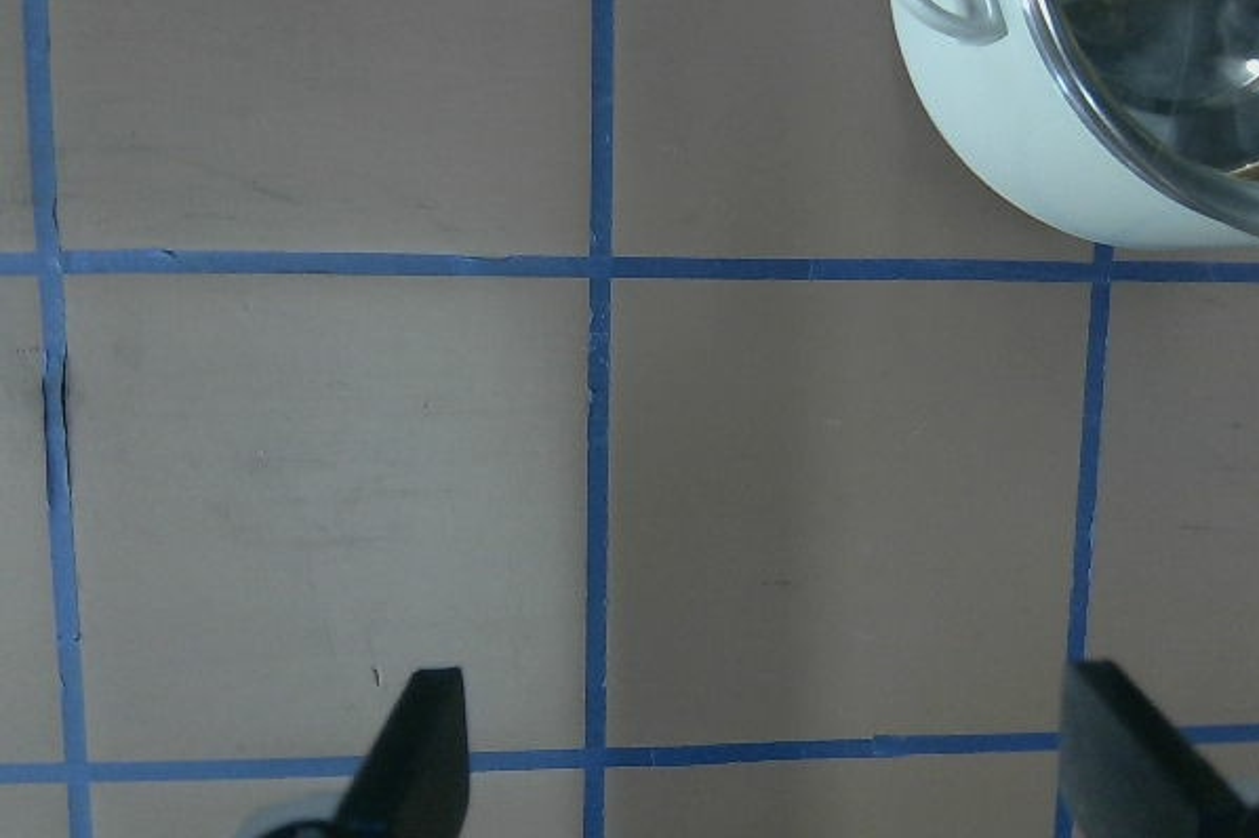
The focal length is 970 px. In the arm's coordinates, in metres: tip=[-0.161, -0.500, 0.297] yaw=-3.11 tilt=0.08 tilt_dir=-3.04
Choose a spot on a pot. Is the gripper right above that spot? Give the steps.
Pot: pixel (1148, 100)
Spot straight below the gripper: (653, 396)
Error right in the image ≈ 0.209 m
Error up in the image ≈ 0.130 m
Image right, in the arm's axes = (cos(yaw), sin(yaw)) = (cos(-3.11), sin(-3.11)) = (-1.000, -0.032)
Image up, in the arm's axes = (-sin(yaw), cos(yaw)) = (0.032, -1.000)
Move = error right × image right + error up × image up = 0.209 × (-1.000, -0.032) + 0.130 × (0.032, -1.000) = (-0.205, -0.137) m
New position = tip + move = (-0.161, -0.500) + (-0.205, -0.137) = (-0.366, -0.637) m
Distance to move = √((-0.205)² + (-0.137)²) = 0.247 m
Lined up (within 0.02 m)? 0.247 ≥ 0.02, so no
